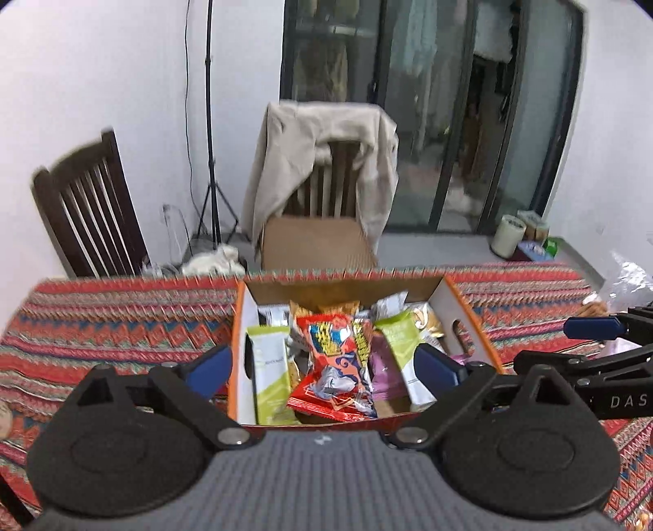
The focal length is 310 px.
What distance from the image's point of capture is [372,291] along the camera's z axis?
1.540 feet

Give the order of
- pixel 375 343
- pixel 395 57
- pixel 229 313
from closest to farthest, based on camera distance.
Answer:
pixel 375 343, pixel 229 313, pixel 395 57

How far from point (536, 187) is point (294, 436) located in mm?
2856

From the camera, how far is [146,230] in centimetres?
110.7

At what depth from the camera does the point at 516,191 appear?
2.13 metres

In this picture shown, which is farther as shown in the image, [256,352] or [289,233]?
[289,233]

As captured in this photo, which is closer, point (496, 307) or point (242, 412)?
point (242, 412)

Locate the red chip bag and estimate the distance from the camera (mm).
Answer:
[336, 363], 342 mm

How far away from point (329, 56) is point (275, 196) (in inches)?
44.64

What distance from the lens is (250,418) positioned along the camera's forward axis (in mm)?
296

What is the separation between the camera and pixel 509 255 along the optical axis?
77.34 inches

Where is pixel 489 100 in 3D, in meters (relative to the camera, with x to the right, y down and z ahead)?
(1.668, -1.738, 2.390)

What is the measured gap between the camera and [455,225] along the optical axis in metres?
2.33

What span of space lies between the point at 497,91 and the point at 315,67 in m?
1.99

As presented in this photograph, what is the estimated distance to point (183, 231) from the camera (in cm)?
152.8

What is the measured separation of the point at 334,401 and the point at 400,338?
0.13 meters

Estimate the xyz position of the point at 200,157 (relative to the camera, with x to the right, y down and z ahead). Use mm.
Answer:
(-660, -611, 1454)

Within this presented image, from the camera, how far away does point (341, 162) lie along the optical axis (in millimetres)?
1094
